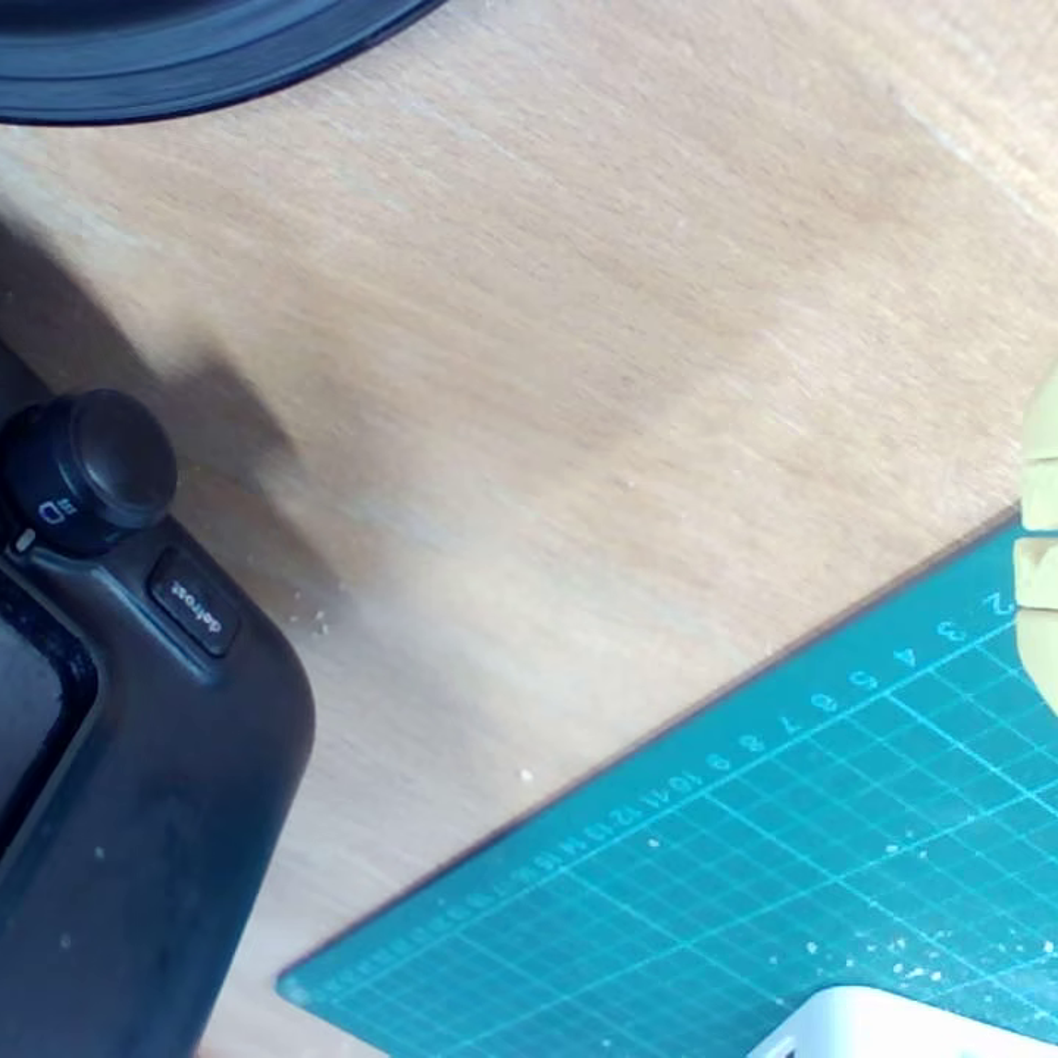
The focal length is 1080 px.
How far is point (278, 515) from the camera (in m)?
0.345
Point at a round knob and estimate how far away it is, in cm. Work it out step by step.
Pixel: (90, 468)
Edge pixels: (16, 512), (159, 426)
Size in pixels = √((159 - 16)² + (512 - 426)²) = 167 px
Physical size ≈ 4.0 cm
Distance = focal length · physical size / size in pixels = 1080 · 4.0 / 167 = 25.9 cm
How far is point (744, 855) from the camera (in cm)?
38.9
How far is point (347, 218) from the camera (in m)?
0.274
